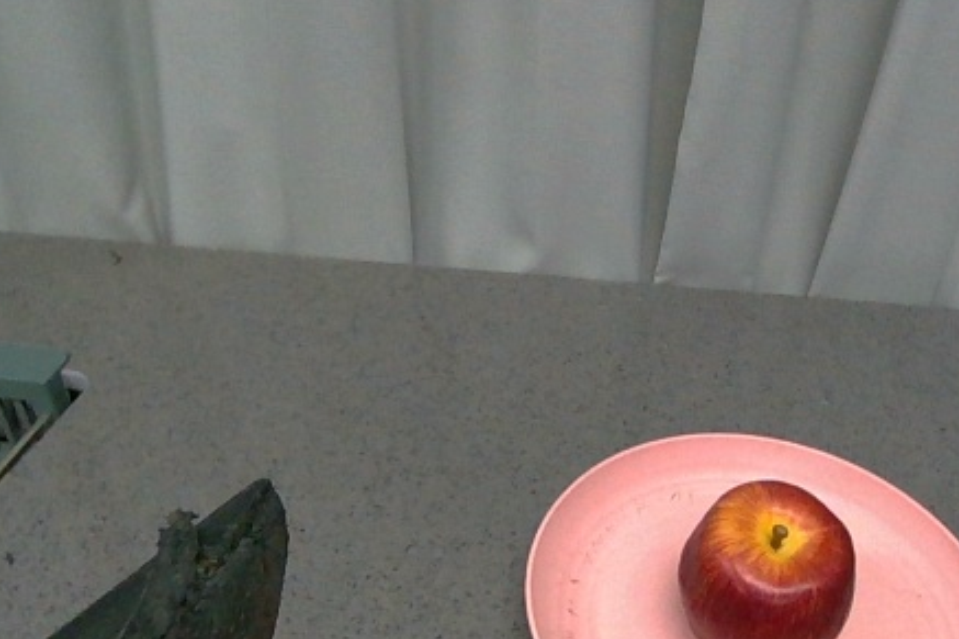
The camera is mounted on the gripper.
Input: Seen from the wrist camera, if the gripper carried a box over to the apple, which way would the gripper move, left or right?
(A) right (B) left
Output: (A)
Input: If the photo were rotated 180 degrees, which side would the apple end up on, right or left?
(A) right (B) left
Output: (B)
